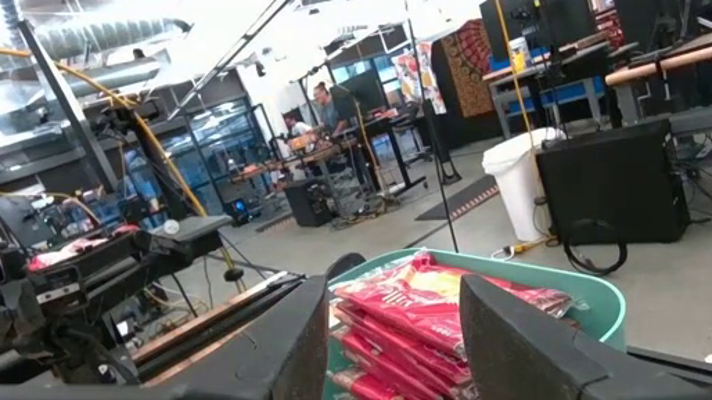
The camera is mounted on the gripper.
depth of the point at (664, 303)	5.4 ft.
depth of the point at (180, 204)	4.5 ft.
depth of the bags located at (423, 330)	0.9 ft.
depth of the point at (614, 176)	6.8 ft.
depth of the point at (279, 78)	17.9 ft.
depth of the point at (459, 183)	15.0 ft.
